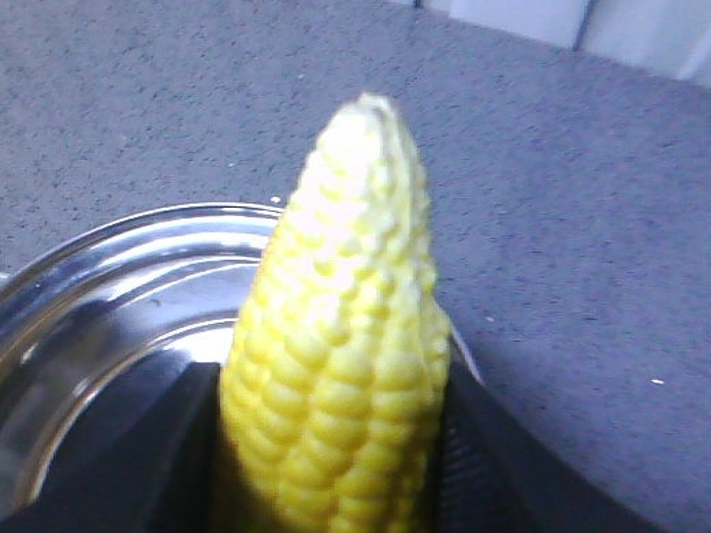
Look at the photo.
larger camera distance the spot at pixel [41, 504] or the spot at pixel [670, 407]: spot at pixel [670, 407]
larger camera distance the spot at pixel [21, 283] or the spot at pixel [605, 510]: spot at pixel [21, 283]
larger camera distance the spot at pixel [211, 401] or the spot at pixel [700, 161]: spot at pixel [700, 161]
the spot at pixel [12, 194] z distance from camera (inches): 19.1
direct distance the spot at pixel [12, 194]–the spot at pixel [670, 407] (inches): 17.8
